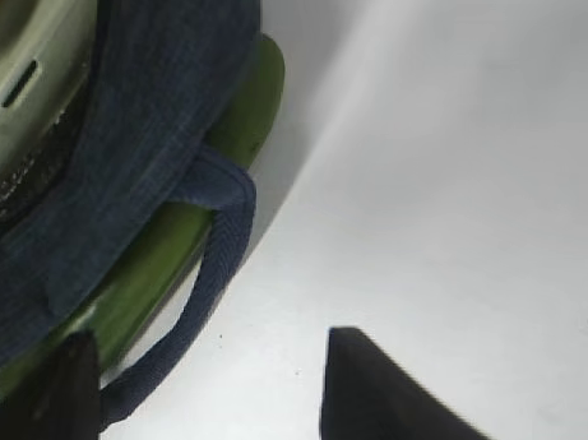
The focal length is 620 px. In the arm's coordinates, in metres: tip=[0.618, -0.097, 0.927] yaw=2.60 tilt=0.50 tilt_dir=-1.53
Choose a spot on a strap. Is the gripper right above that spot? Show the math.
Strap: pixel (212, 254)
Spot straight below the gripper: (298, 298)
Gap right in the image: about -0.031 m
Gap up in the image: about 0.019 m
Image right, in the arm's axes = (cos(yaw), sin(yaw)) = (cos(2.60), sin(2.60)) = (-0.857, 0.516)
Image up, in the arm's axes = (-sin(yaw), cos(yaw)) = (-0.516, -0.857)
Move = gap right * image right + gap up * image up = -0.031 * (-0.857, 0.516) + 0.019 * (-0.516, -0.857) = (0.017, -0.032) m
Goal = tip + move = (0.618, -0.097) + (0.017, -0.032) = (0.635, -0.129) m
Distance to move = sqrt(0.017^2 + (-0.032)^2) = 0.036 m
Lined up (within 0.02 m)? 0.036 >= 0.02, so no
